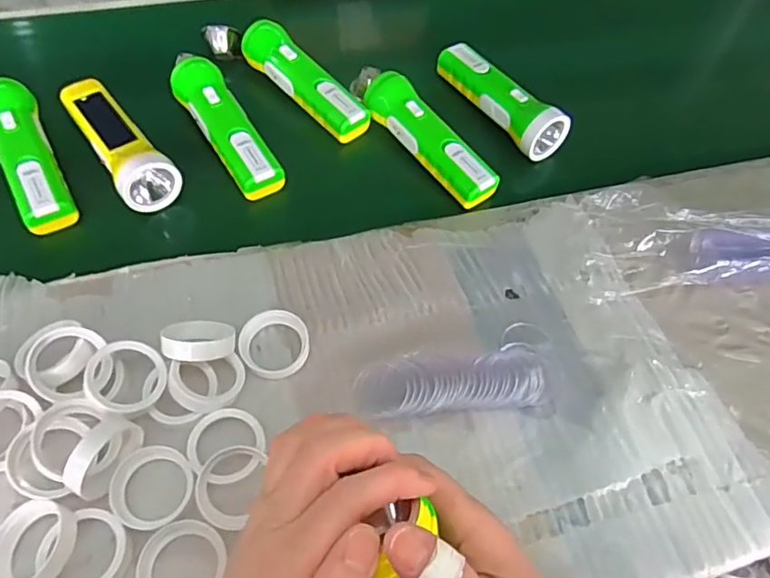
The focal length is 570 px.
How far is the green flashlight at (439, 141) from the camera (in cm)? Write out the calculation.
Opposite edges: (371, 78), (486, 200)
Real size ≈ 16.4 cm
Apparent size = sqrt((486 - 371)^2 + (200 - 78)^2) = 168 px
Distance = focal length * real size / apparent size = 570 * 16.4 / 168 = 55.6 cm
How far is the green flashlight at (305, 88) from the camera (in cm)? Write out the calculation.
Opposite edges: (247, 28), (361, 135)
Real size ≈ 16.0 cm
Apparent size = sqrt((361 - 247)^2 + (135 - 28)^2) = 156 px
Distance = focal length * real size / apparent size = 570 * 16.0 / 156 = 58.5 cm
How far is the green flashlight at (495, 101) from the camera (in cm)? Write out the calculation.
Opposite edges: (446, 48), (559, 147)
Real size ≈ 15.4 cm
Apparent size = sqrt((559 - 446)^2 + (147 - 48)^2) = 150 px
Distance = focal length * real size / apparent size = 570 * 15.4 / 150 = 58.5 cm
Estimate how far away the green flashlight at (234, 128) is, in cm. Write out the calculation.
Opposite edges: (178, 55), (271, 194)
Real size ≈ 16.3 cm
Apparent size = sqrt((271 - 178)^2 + (194 - 55)^2) = 167 px
Distance = focal length * real size / apparent size = 570 * 16.3 / 167 = 55.6 cm
